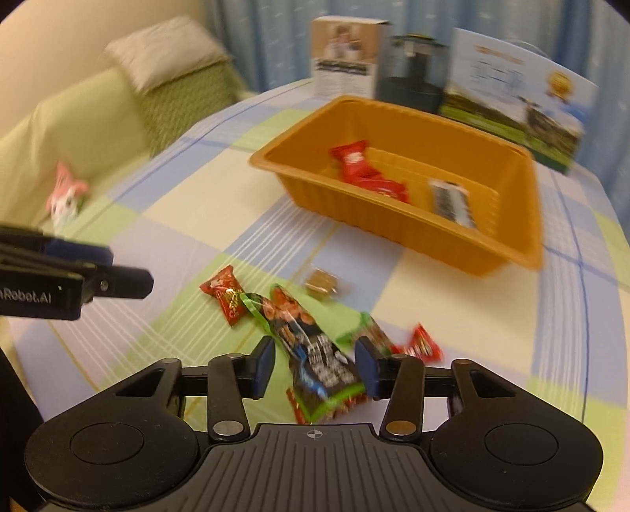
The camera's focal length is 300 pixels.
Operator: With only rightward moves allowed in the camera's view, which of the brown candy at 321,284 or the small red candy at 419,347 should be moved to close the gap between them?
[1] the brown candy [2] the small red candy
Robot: 1
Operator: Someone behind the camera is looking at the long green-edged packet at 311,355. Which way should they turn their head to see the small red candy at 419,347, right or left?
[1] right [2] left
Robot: 1
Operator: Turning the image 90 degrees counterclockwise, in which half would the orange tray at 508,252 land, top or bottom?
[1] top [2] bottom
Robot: 1
